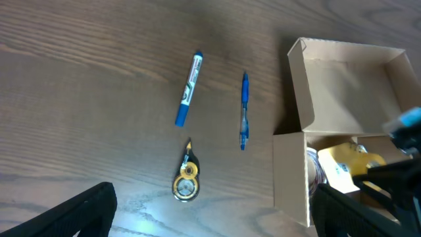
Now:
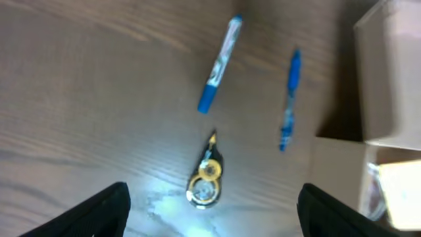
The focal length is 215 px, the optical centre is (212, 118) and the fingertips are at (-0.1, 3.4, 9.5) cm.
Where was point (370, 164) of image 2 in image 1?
[308, 148]
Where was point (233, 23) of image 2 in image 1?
[196, 57]
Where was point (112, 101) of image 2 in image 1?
[104, 124]
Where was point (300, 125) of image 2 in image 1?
[255, 128]
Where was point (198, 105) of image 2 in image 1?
[175, 120]
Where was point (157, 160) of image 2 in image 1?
[145, 168]
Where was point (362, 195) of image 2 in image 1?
[306, 173]
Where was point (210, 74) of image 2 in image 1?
[183, 96]
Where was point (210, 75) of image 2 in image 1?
[183, 97]
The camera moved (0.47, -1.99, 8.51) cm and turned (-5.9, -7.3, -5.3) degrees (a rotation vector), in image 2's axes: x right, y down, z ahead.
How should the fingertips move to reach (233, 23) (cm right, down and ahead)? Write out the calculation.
In image 1: (196, 57)
Lens distortion: small
With the camera's turn undone = (196, 57) rotated by (5.9, 7.3, 5.3) degrees = (230, 32)
Shift in y = 32 − 23 = 9 px, too small to triangulate
Depth by eye ≈ 28.4 cm
Right of the camera ≈ 2.9 cm
Down from the camera ≈ -12.7 cm
From the fingertips = (right, down, depth) − fingertips = (2.9, -12.7, 28.4) − (-0.1, 3.4, 9.5) = (3.0, -16.1, 18.9) cm
Between the fingers? no
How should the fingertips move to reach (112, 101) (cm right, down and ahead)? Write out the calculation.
In image 1: (104, 124)
Lens distortion: small
With the camera's turn undone = (104, 124) rotated by (5.9, 7.3, 5.3) degrees = (137, 94)
Shift in x = 137 − 112 = 25 px
Pixels from centre = 137 − 212 = -75 px
Depth = (focal length × move right − pixels from centre × move ahead) / shift = (215 × 0.47 − (-75) × 8.51) / 25 = (101.05 − (-638.25)) / 25 = 739.3 / 25 = 29.6 cm
Right of the camera = (x − centre x) × depth / focal length = (112 − 212) × 29.6 / 215 = -13.8 cm
Down from the camera = (y − centre y) × depth / focal length = (101 − 118) × 29.6 / 215 = -2.3 cm
From the fingertips = (right, down, depth) − fingertips = (-13.8, -2.3, 29.6) − (-0.1, 3.4, 9.5) = (-13.7, -5.7, 20.1) cm
Between the fingers? no
